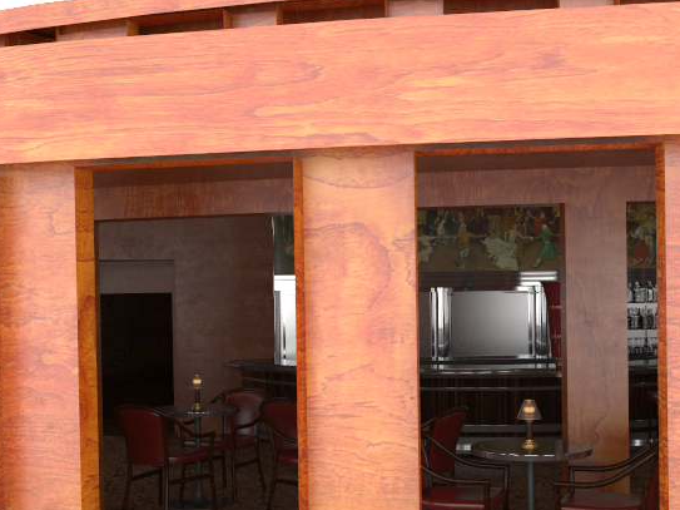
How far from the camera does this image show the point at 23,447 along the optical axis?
432cm

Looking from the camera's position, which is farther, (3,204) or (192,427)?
(192,427)

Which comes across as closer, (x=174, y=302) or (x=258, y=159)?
(x=258, y=159)

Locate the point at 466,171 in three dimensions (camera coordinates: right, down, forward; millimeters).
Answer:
(726, -481, 6469)

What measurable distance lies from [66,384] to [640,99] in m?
2.36

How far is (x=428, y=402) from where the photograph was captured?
13147 mm

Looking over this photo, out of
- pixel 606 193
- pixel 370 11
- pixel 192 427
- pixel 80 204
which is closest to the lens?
pixel 80 204

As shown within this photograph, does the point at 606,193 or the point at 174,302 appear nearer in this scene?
the point at 606,193

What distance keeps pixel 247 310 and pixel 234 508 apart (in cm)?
754

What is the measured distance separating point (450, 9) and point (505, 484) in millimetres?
3009

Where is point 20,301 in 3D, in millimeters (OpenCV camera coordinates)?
(-1262, 182, 4337)

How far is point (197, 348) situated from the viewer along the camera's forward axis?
15294 mm

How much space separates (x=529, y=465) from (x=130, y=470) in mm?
3095

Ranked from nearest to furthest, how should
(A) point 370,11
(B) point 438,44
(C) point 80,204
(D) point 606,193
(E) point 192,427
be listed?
(B) point 438,44
(C) point 80,204
(D) point 606,193
(A) point 370,11
(E) point 192,427

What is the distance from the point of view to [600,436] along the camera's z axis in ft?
20.9

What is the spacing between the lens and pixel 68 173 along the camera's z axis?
14.1 feet

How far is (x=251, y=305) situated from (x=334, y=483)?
453 inches

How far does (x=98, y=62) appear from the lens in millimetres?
4042

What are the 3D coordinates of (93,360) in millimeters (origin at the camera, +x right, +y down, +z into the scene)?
(-948, 404, 4220)

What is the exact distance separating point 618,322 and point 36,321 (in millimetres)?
3460

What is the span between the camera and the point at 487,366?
13240 mm

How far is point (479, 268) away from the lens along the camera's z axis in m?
16.0

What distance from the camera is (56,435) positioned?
428cm
